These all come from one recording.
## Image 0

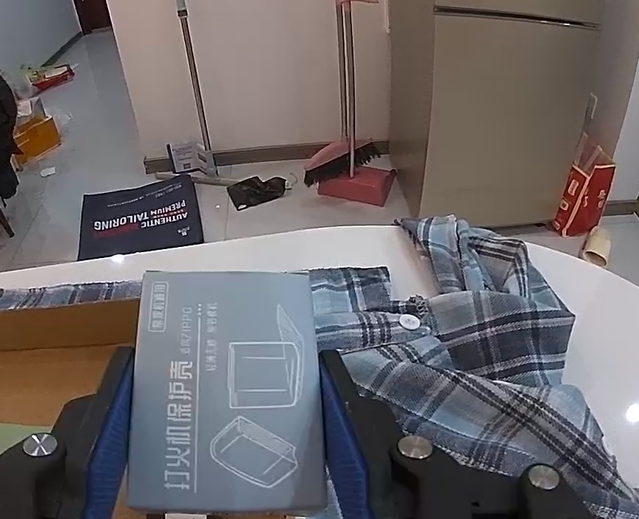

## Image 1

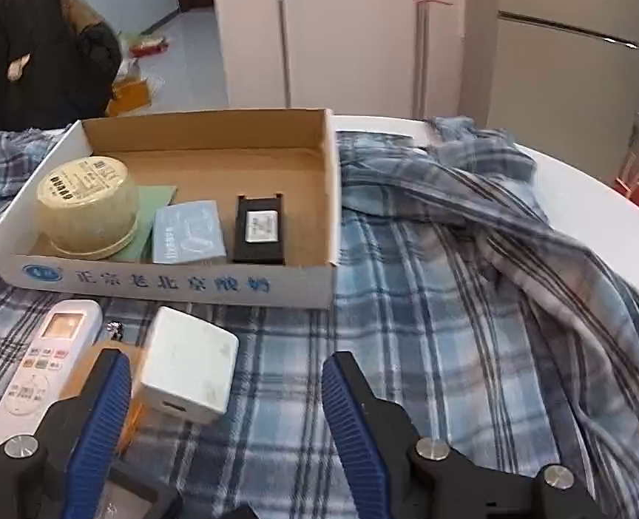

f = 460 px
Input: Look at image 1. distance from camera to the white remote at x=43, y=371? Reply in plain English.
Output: That's 8.3 inches.
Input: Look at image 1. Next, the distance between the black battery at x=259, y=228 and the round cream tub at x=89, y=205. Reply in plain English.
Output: About 4.5 inches apart.
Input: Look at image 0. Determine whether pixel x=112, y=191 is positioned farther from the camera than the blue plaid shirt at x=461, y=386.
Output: yes
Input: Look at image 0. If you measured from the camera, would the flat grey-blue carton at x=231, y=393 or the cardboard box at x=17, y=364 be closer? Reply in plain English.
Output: the flat grey-blue carton
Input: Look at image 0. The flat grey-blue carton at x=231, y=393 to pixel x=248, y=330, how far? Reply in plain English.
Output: I'd say 0.7 inches.
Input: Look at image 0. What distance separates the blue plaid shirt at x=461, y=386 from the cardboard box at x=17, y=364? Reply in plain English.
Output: Around 10.3 inches, point to point.
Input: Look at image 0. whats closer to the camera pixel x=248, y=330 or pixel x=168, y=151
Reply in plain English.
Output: Pixel x=248, y=330 is closer.
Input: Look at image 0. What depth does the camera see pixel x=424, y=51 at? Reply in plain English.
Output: 43.0 inches from the camera.
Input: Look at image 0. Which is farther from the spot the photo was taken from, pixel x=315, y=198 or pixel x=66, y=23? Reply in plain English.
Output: My answer is pixel x=66, y=23.
